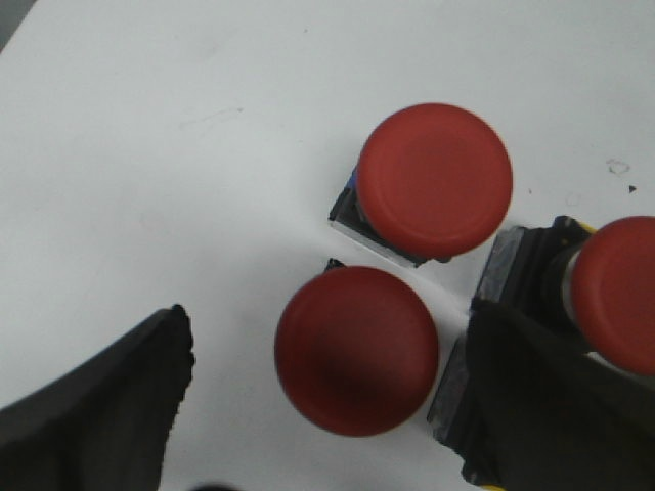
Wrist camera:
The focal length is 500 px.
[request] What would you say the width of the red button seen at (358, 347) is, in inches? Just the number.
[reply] 1.5
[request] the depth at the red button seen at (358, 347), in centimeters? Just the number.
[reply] 11.5
